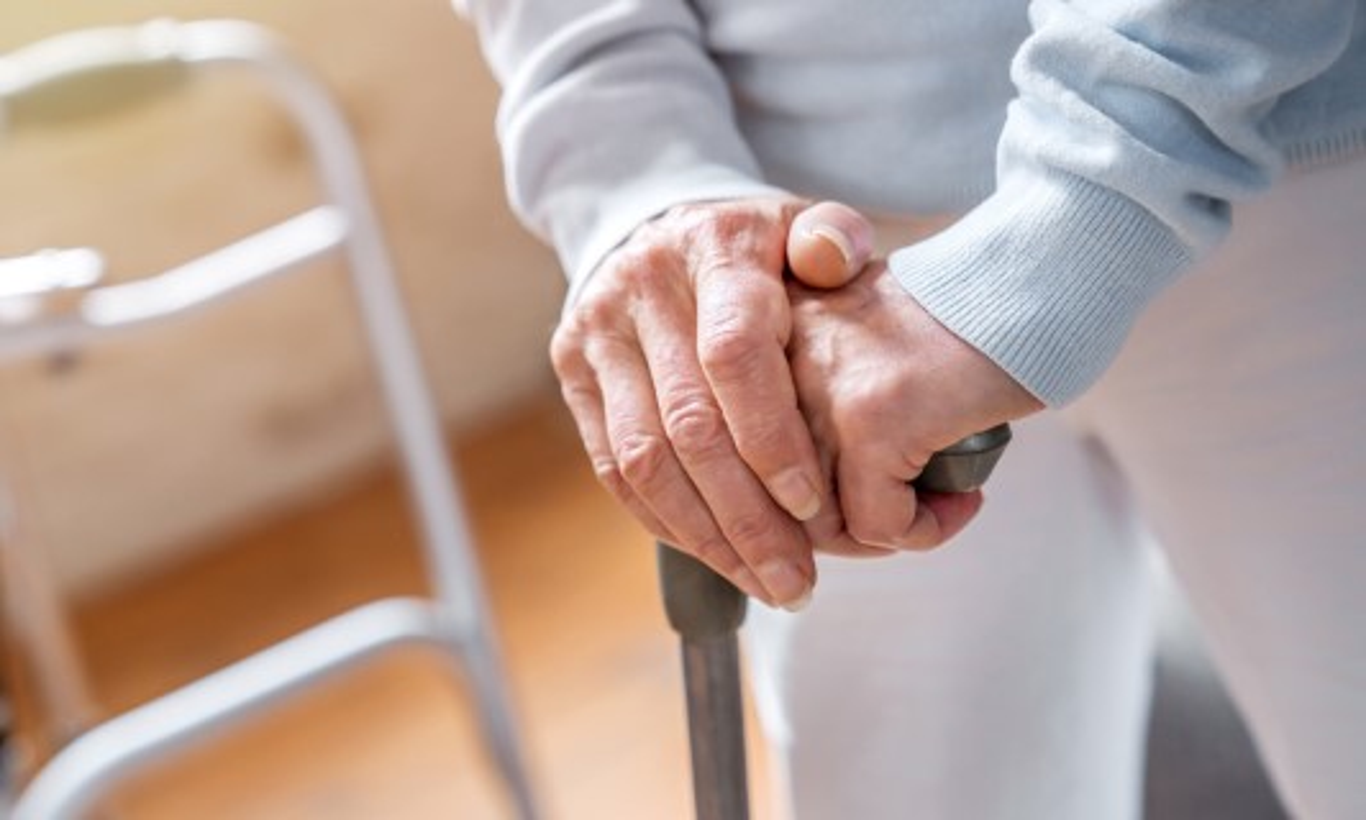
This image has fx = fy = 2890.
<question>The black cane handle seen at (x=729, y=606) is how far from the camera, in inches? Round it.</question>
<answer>I'd estimate 33 in.</answer>
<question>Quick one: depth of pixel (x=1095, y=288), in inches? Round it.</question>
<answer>It's 31 in away.</answer>
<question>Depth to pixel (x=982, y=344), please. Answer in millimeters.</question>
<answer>Maybe 793 mm.</answer>
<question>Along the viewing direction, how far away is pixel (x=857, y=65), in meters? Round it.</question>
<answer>Roughly 0.88 m.</answer>
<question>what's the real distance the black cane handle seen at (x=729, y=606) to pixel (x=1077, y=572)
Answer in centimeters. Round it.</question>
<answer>Looks like 18 cm.</answer>
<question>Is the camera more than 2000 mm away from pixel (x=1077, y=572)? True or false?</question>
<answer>false</answer>
